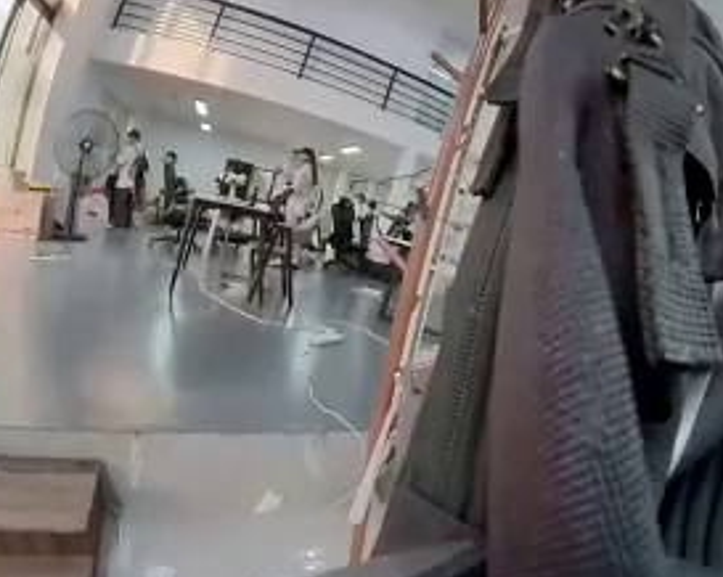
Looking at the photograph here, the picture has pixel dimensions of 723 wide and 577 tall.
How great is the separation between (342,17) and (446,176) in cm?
705.6

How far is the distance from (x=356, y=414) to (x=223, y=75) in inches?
249.61

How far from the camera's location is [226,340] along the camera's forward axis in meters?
2.509

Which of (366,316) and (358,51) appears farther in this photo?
(358,51)

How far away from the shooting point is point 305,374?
218.6 centimetres

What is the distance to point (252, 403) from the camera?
1763 mm

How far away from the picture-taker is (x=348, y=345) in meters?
2.786

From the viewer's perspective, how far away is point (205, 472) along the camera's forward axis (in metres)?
1.457

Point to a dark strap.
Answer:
(576,342)

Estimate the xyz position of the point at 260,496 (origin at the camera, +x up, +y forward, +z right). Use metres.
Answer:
(-0.784, 1.511, -0.437)

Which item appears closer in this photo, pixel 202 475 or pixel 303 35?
pixel 202 475

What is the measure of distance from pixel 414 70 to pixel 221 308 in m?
5.779

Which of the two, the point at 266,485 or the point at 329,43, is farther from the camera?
the point at 329,43

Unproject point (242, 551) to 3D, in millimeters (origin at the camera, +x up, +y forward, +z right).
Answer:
(-867, 1266, -471)

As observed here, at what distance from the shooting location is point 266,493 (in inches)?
59.65

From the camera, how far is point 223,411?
166.0 centimetres

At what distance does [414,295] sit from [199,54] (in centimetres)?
703.3

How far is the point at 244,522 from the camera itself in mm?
1418
